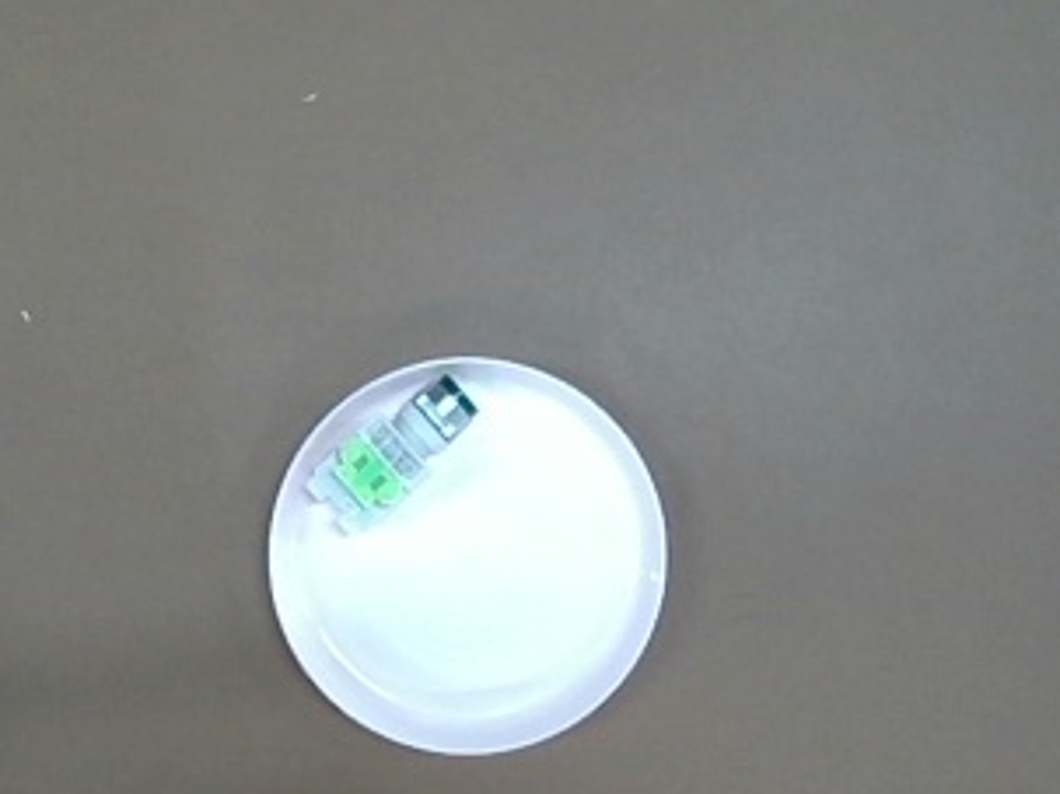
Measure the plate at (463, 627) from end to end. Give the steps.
Physical size ≈ 18.5 cm
Edge pixels: (468, 358), (468, 753)
Apparent size = 753 - 358 = 395 px
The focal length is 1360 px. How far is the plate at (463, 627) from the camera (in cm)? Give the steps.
Depth = focal length × physical size / apparent size = 1360 × 18.5 / 395 = 63.7 cm
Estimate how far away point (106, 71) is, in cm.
62.5
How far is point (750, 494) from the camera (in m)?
0.64
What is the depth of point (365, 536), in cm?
64.1
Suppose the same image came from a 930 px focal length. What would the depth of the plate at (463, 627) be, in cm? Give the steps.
Depth = focal length × physical size / apparent size = 930 × 18.5 / 395 = 43.6 cm
